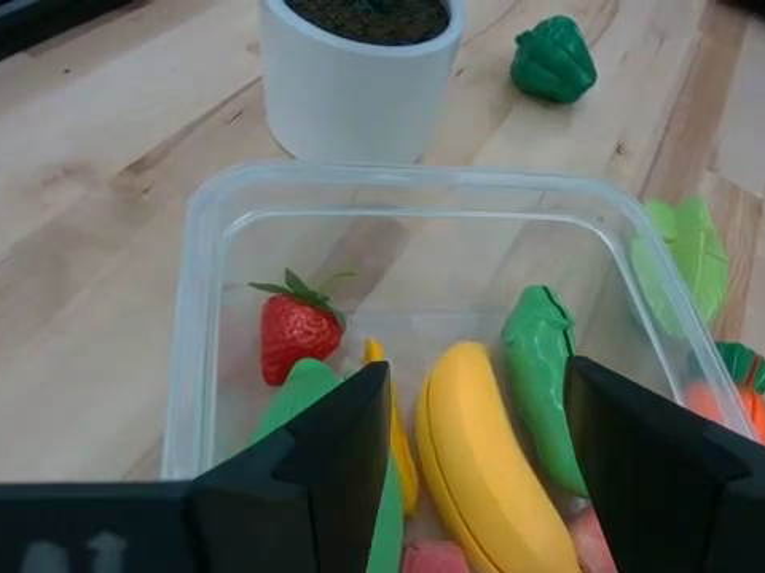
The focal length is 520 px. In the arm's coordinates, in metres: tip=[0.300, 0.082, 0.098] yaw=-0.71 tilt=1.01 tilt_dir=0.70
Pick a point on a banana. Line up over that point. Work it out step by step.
Banana: at (498, 511)
Where the gripper would land: (397, 490)
Gap right in the image: about 0.029 m
Gap up in the image: about -0.009 m
Image right, in the arm's axes = (cos(yaw), sin(yaw)) = (cos(-0.71), sin(-0.71)) = (0.758, -0.652)
Image up, in the arm's axes = (-sin(yaw), cos(yaw)) = (0.652, 0.758)
Move = gap right * image right + gap up * image up = 0.029 * (0.758, -0.652) + (-0.009) * (0.652, 0.758) = (0.016, -0.026) m
Goal = tip + move = (0.300, 0.082) + (0.016, -0.026) = (0.316, 0.056) m
Distance to move = sqrt(0.016^2 + (-0.026)^2) = 0.031 m
Lined up already (within 0.02 m)? 0.031 >= 0.02, so no
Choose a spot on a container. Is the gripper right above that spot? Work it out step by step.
Container: at (448, 236)
Where the gripper would land: (397, 490)
Gap right in the image: about 0.011 m
Gap up in the image: about 0.093 m
Image right, in the arm's axes = (cos(yaw), sin(yaw)) = (cos(-0.71), sin(-0.71)) = (0.758, -0.652)
Image up, in the arm's axes = (-sin(yaw), cos(yaw)) = (0.652, 0.758)
Move = gap right * image right + gap up * image up = 0.011 * (0.758, -0.652) + 0.093 * (0.652, 0.758) = (0.069, 0.063) m
Goal = tip + move = (0.300, 0.082) + (0.069, 0.063) = (0.369, 0.145) m
Distance to move = sqrt(0.069^2 + 0.063^2) = 0.093 m
Lined up (within 0.02 m)? 0.093 >= 0.02, so no
